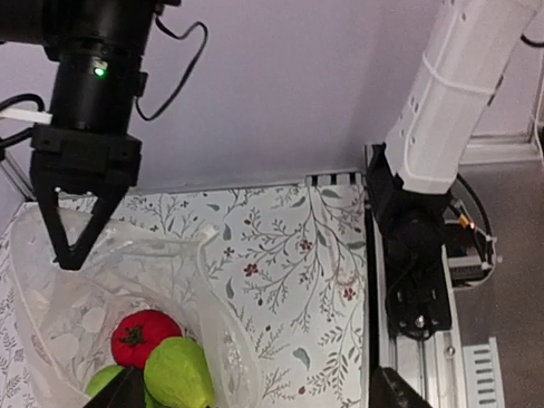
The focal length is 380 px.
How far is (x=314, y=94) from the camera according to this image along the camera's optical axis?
531 millimetres

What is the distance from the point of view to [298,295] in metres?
0.438

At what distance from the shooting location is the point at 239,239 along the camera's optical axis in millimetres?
518

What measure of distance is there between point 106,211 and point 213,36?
33.6cm

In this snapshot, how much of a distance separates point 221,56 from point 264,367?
1.318 feet

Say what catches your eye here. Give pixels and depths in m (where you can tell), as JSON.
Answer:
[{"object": "bag", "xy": [49, 323]}, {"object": "pear", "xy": [178, 374], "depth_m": 0.311}, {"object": "bench", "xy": [304, 269], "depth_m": 0.461}, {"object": "tomato", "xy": [143, 338], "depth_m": 0.368}]

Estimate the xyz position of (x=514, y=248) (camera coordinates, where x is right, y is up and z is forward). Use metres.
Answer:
(0.301, -0.056, 0.405)

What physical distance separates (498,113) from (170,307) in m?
0.532

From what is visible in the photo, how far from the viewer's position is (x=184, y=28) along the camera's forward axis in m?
0.468

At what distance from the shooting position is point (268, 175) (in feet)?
2.128

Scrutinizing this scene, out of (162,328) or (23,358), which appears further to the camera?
(23,358)

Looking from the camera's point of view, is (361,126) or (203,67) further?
(361,126)

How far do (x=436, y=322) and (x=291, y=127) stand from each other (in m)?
0.353

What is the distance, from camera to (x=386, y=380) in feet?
0.282

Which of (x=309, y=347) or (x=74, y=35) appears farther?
(x=309, y=347)

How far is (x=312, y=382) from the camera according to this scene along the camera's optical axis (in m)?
0.361

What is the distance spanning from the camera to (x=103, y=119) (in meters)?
0.212

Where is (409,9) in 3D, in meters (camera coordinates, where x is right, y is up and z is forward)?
(0.178, 0.247, 0.422)
